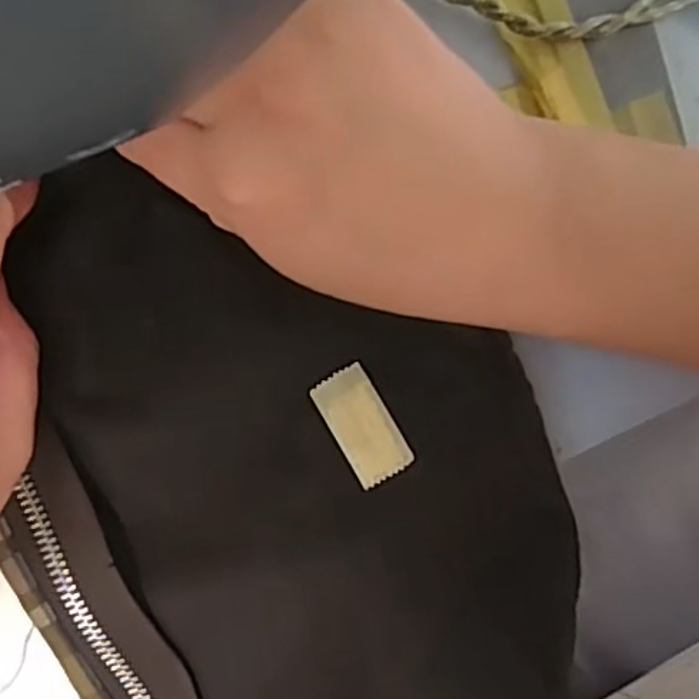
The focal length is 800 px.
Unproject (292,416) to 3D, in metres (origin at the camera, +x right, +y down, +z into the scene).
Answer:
(-0.018, 0.021, 0.241)

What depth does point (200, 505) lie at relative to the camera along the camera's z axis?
233mm

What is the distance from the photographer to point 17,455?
8.07 inches

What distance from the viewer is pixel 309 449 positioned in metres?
0.241

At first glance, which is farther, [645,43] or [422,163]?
[645,43]

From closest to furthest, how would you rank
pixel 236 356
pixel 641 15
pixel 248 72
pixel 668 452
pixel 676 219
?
pixel 248 72, pixel 676 219, pixel 236 356, pixel 641 15, pixel 668 452

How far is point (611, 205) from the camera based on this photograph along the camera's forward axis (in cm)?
21.1

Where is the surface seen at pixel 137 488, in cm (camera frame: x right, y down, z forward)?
(-6.3, 4.1, 23.2)

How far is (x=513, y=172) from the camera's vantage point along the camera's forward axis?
20.7 centimetres

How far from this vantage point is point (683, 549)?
1.183ft

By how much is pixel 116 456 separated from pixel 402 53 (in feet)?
0.443

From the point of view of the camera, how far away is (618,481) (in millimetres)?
379

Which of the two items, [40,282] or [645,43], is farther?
[645,43]

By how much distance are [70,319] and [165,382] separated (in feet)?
0.105

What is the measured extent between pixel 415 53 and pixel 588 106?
0.306 ft

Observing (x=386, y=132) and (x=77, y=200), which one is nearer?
(x=386, y=132)

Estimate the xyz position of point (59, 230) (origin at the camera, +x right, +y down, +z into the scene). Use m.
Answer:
(-0.084, -0.034, 0.229)

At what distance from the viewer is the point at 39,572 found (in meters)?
0.224

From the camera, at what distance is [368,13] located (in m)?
0.192

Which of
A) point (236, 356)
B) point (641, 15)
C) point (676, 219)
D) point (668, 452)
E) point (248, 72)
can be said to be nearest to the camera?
point (248, 72)

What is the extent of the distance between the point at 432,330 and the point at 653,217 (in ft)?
0.229

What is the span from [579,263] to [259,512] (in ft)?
0.375

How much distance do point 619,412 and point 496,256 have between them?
3.49 inches
